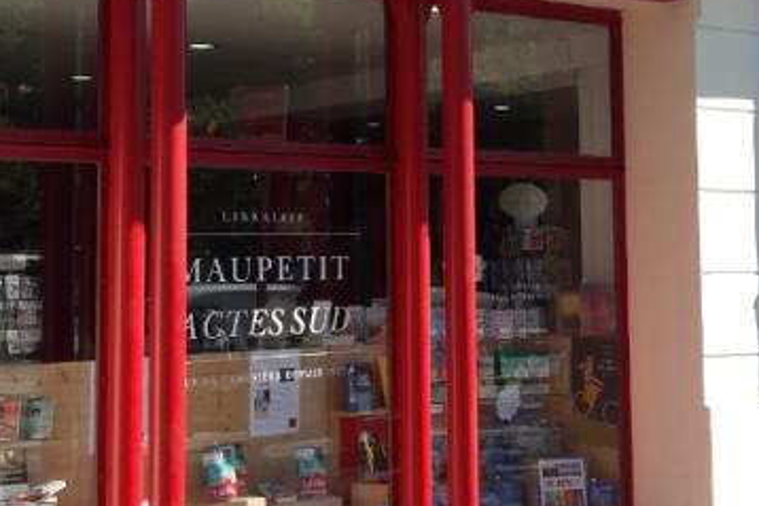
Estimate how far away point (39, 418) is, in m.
6.805
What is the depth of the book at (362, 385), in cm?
786.3
